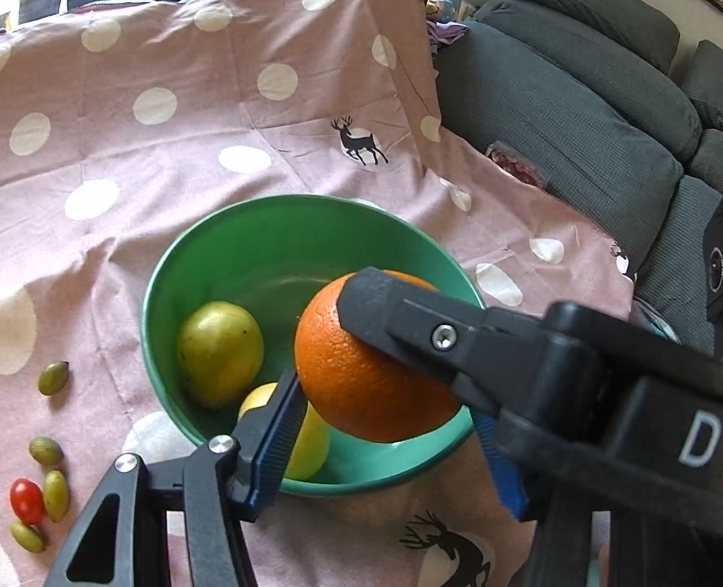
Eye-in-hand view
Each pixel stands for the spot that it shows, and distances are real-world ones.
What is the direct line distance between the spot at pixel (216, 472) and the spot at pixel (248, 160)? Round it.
40 cm.

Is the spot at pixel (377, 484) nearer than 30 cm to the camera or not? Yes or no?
Yes.

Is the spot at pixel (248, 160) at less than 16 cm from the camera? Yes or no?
No.

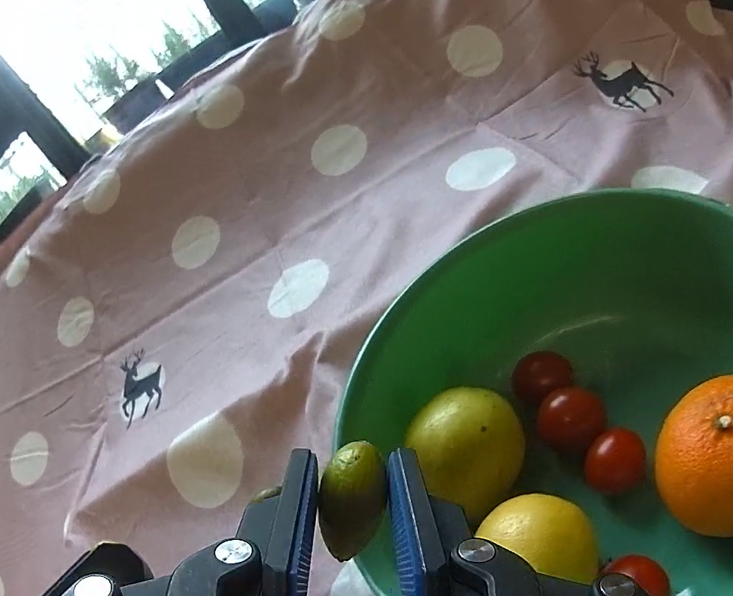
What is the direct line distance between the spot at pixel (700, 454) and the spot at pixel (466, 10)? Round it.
53 cm.

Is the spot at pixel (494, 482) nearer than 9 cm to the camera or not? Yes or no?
No.

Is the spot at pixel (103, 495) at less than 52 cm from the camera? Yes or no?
Yes.

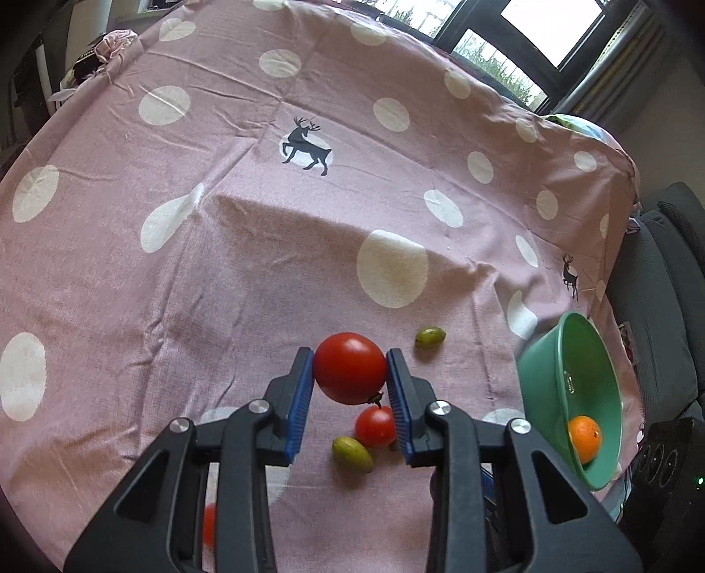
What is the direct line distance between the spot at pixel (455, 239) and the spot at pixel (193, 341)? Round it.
30 cm.

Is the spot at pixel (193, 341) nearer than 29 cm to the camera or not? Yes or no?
Yes.

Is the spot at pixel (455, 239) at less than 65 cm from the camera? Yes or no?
Yes.

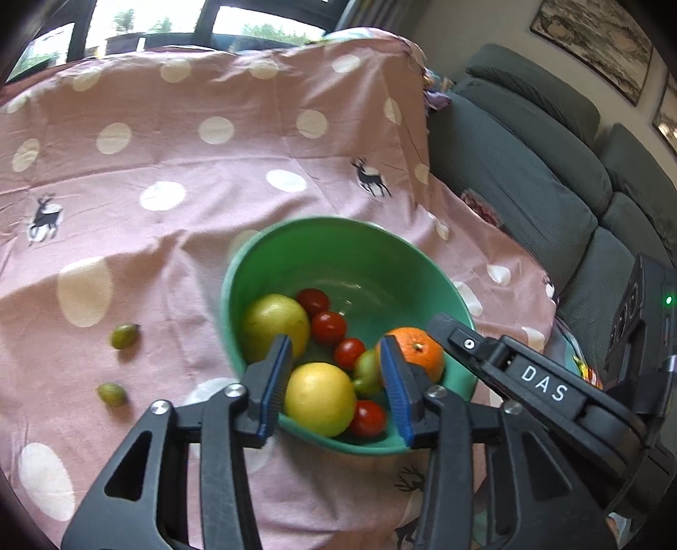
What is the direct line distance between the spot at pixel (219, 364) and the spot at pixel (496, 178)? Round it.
72 cm.

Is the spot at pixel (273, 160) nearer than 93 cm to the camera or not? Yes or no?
Yes.

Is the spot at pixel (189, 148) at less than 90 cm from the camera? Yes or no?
Yes.

